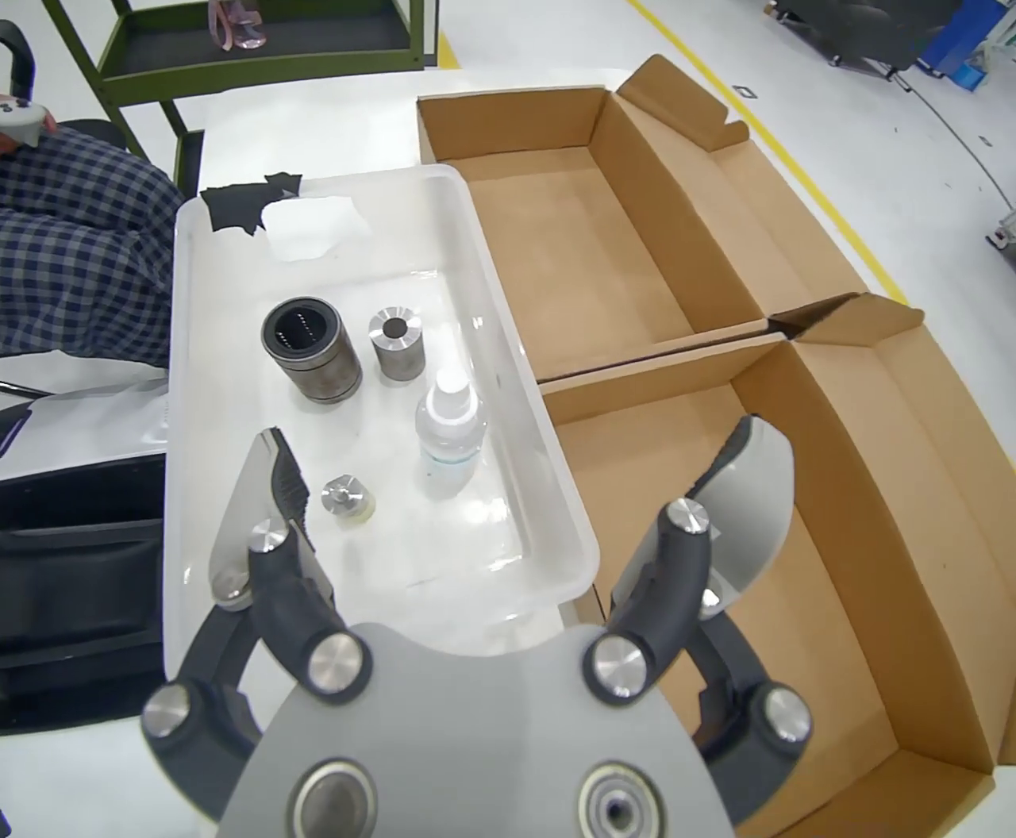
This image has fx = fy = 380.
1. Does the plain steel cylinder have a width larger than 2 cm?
yes
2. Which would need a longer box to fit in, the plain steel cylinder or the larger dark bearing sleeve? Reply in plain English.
Comparing the plain steel cylinder and the larger dark bearing sleeve, the one that measures more along its longest axis is the larger dark bearing sleeve.
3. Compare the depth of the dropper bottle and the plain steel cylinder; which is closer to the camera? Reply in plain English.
The dropper bottle and the plain steel cylinder differ in depth, and the closer of them is the dropper bottle.
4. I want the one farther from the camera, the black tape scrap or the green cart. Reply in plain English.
Between the black tape scrap and the green cart, the one lying at greater depth is the green cart.
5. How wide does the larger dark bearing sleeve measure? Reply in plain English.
The larger dark bearing sleeve is approximately 4.9 cm in width.
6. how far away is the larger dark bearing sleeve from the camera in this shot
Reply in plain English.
Looking through the camera, the larger dark bearing sleeve is about 24.3 cm away.
